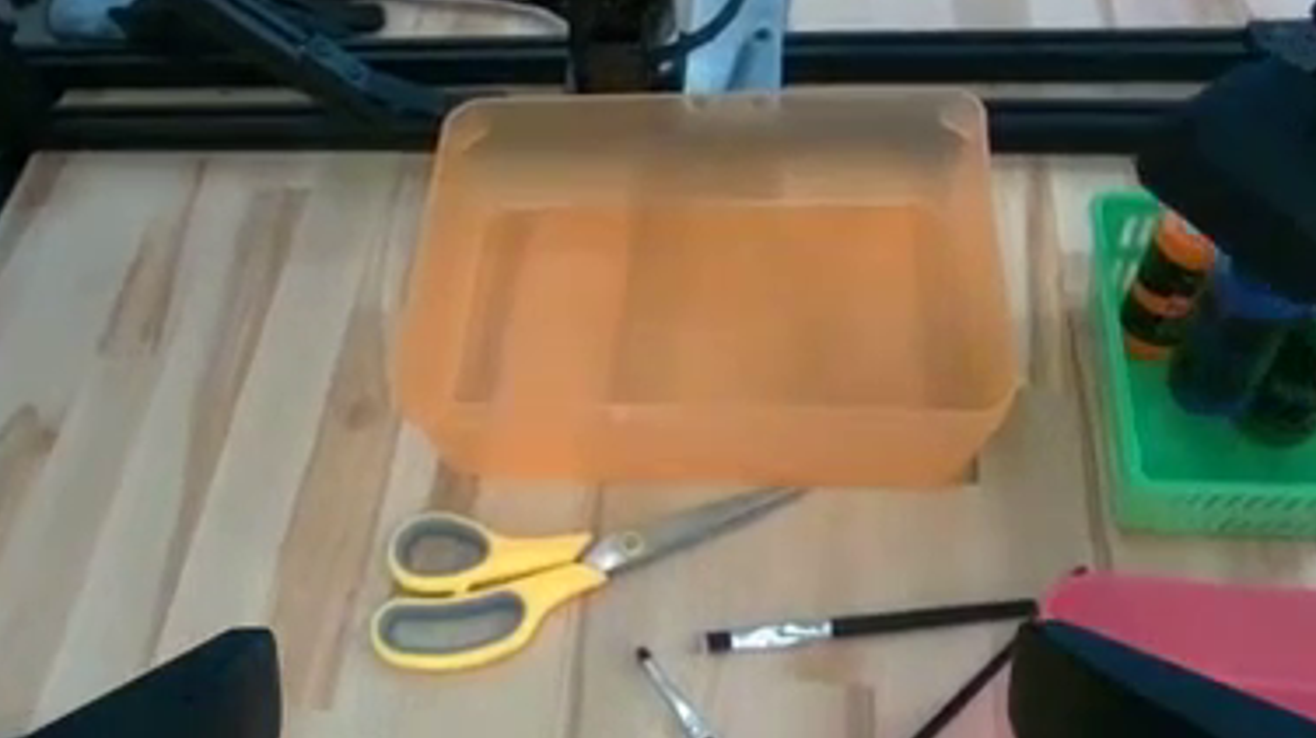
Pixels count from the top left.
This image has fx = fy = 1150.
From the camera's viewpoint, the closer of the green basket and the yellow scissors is the green basket.
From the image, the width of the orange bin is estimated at 10.1 in.
